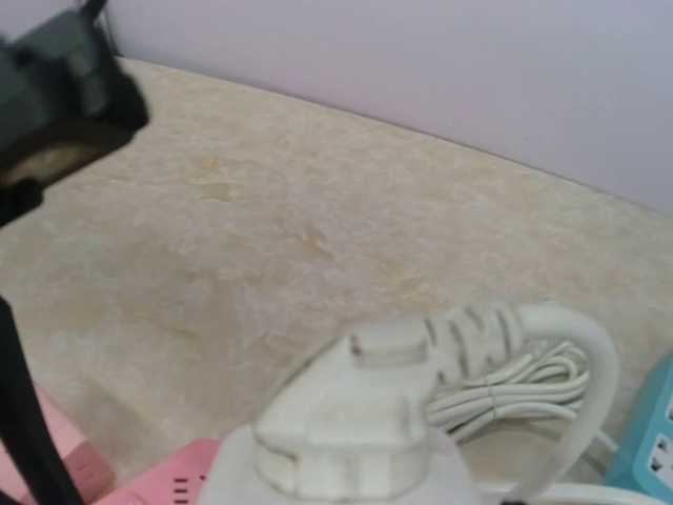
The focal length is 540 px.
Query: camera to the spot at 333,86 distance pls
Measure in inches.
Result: 24.2 in.
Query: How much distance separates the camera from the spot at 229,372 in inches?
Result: 14.7 in.
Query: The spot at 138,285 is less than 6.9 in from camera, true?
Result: No.
